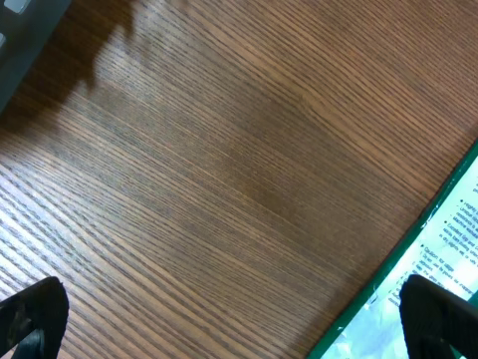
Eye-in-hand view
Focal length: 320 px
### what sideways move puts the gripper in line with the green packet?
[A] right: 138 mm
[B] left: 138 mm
[A]

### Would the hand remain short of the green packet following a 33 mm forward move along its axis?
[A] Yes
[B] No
[A]

